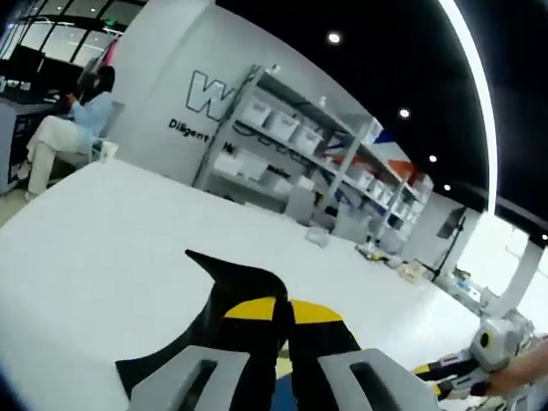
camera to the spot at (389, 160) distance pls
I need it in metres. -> It's roughly 3.97 m from the lens.
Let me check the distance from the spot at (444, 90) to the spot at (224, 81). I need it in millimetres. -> Roughly 2981 mm in a straight line.
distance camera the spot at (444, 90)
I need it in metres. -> About 1.88 m from the camera.
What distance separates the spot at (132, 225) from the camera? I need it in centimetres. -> 41 cm from the camera.
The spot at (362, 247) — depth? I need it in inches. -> It's roughly 52 in from the lens.
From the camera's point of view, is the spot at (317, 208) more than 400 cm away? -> no
